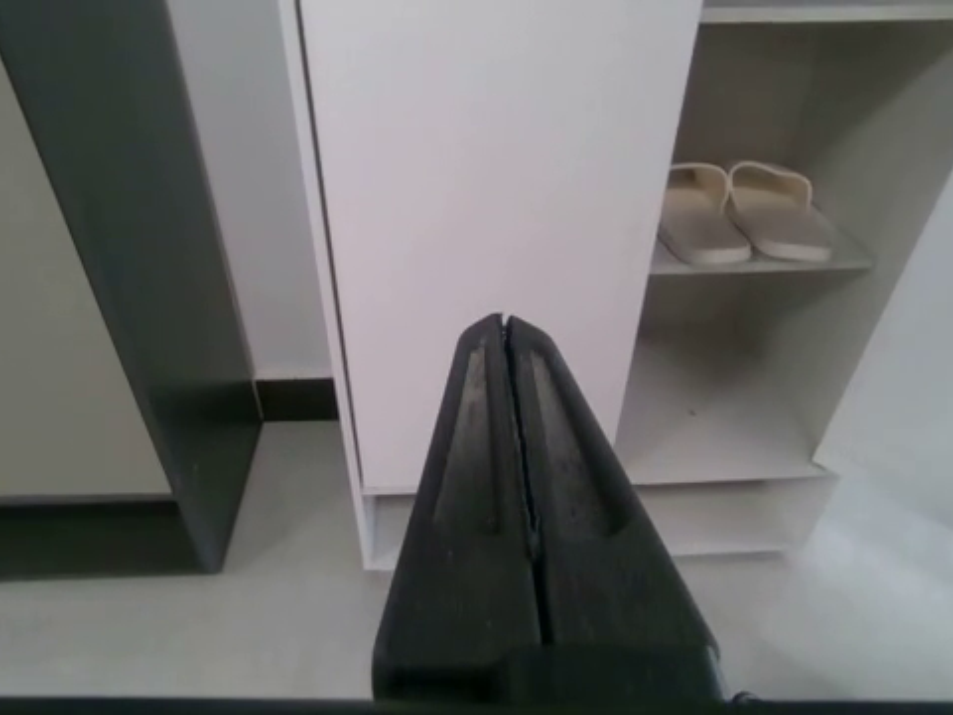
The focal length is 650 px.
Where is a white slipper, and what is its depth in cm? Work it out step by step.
Position in the image: (775, 215)
Endpoints: (729, 211), (815, 211)
Size in the image = 815 - 729 = 86 px
True size ≈ 8.4 cm
Depth = focal length × true size / size in the image = 650 × 8.4 / 86 = 63.5 cm
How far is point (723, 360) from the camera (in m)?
0.764
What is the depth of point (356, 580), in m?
0.698
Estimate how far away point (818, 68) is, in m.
0.648
